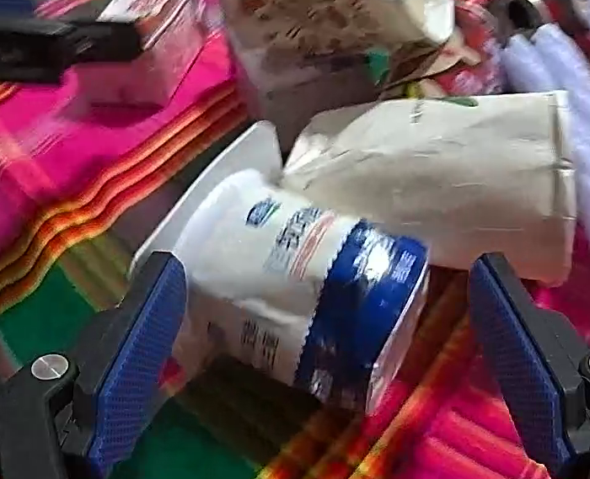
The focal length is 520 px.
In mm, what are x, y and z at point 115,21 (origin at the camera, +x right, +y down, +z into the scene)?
(-73, -84, 186)

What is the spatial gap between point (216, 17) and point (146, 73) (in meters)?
0.091

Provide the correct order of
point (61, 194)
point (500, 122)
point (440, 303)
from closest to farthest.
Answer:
point (500, 122)
point (440, 303)
point (61, 194)

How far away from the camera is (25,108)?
266 millimetres

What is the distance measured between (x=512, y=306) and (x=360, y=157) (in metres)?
0.066

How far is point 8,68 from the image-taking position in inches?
5.76

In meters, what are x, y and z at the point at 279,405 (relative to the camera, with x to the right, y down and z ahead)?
(-0.005, 0.051, 0.154)

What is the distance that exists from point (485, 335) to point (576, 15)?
181 mm

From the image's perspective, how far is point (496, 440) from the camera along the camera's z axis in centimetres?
13.7

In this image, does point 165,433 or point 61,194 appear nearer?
point 165,433

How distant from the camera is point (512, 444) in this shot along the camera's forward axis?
0.443ft

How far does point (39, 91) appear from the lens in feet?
0.901

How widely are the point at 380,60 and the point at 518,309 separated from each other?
123mm

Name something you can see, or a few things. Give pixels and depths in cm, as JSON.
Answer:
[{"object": "toppled white-and-blue yogurt tub", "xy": [300, 296], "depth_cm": 12.2}, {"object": "flattened paper cup", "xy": [442, 181], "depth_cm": 13.3}]

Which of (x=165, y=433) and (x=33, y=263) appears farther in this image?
(x=33, y=263)

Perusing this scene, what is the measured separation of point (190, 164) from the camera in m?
0.223

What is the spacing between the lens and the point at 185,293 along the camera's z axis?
122mm

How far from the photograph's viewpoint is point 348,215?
14.1 cm
